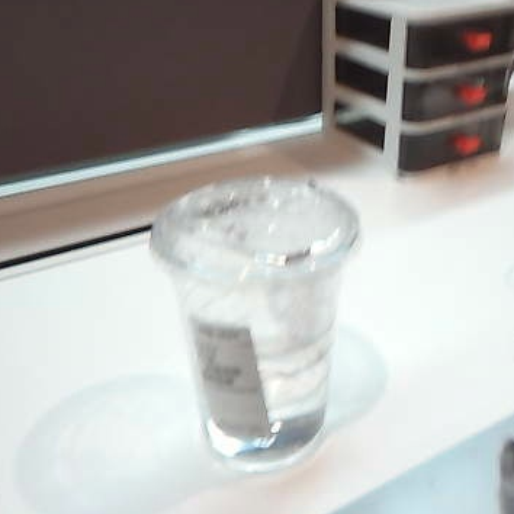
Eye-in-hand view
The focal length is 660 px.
Operator: How deep is the cup seen at (254, 250) relative to the fingertips, in the gripper's pointing direction, in cm?
Robot: roughly 17.1 centimeters
